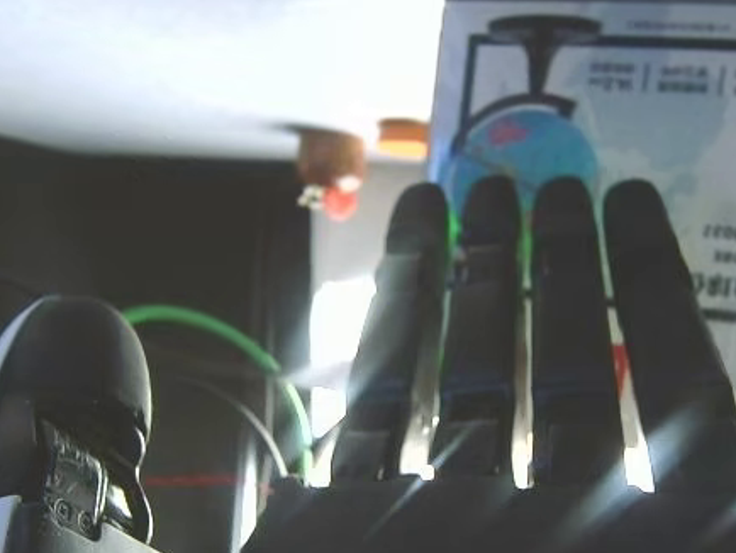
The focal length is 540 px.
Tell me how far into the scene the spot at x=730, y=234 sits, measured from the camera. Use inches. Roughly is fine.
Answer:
Around 7 inches.
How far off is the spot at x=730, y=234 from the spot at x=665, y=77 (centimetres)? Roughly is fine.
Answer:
Roughly 6 centimetres.
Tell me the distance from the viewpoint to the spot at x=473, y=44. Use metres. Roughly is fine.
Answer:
Depth: 0.22 metres.
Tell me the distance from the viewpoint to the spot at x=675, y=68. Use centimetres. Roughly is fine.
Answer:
Maybe 19 centimetres.
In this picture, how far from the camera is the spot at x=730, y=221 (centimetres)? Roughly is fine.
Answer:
It's 19 centimetres away.
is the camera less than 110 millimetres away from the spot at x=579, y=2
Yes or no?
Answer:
No.
